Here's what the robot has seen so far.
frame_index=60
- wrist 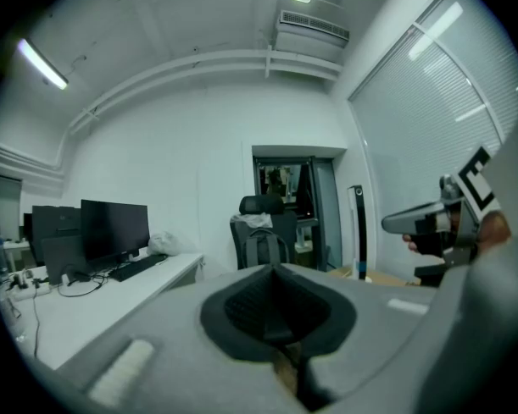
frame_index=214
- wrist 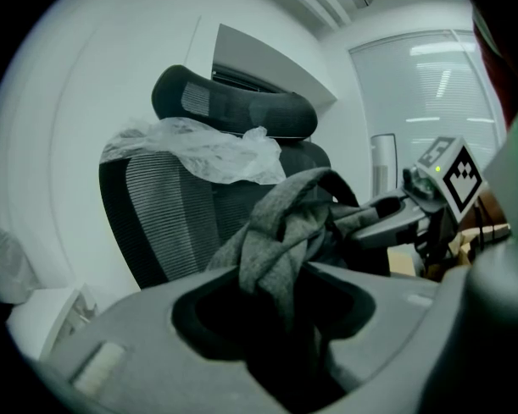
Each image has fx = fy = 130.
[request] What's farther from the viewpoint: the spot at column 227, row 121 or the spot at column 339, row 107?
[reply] The spot at column 339, row 107
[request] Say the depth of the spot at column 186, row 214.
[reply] 0.18 metres
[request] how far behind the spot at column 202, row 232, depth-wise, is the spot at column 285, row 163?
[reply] 0.08 metres
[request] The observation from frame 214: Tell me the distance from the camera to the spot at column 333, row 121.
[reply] 1.00 metres
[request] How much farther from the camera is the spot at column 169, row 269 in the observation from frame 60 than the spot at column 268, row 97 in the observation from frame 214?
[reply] 0.46 metres
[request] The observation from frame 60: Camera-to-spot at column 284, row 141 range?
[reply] 1.25 metres
